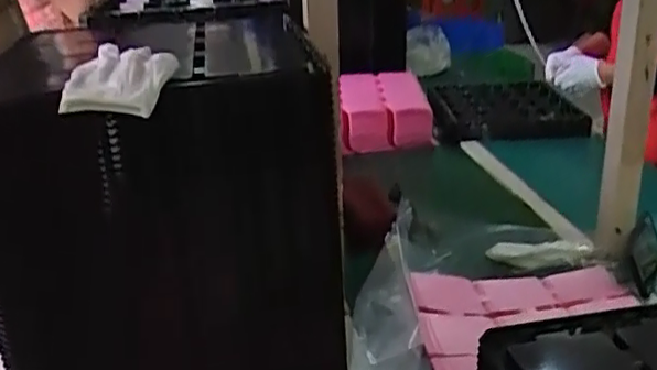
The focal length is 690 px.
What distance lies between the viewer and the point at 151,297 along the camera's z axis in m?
1.09

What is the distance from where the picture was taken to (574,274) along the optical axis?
1.07m

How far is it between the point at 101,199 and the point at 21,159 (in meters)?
0.10

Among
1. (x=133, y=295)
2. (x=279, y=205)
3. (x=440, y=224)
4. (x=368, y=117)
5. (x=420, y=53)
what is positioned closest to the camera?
(x=279, y=205)

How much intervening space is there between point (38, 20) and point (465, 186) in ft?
3.12

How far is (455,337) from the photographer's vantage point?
3.056 feet

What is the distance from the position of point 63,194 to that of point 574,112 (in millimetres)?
1496

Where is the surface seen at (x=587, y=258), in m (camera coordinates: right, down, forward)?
(0.423, 0.120, 1.125)

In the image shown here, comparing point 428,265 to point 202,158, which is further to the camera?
point 428,265

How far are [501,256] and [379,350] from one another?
12.79 inches

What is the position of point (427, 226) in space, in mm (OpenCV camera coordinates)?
(198, 83, 1379)

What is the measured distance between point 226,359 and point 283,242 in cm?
24.3

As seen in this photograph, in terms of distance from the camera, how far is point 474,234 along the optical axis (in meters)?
1.06

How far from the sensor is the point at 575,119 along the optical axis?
1.86 metres

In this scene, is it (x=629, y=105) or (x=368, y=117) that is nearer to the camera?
(x=629, y=105)

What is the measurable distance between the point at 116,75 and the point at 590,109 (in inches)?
61.57

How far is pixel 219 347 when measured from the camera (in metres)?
1.14

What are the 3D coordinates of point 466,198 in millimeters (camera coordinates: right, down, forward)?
(286, 28, 1419)

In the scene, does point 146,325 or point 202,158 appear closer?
point 202,158

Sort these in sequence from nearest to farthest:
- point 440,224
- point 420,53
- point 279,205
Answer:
point 279,205, point 440,224, point 420,53

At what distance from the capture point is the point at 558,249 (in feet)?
3.67

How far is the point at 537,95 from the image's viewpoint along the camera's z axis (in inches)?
83.60

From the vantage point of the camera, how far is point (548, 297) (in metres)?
1.02
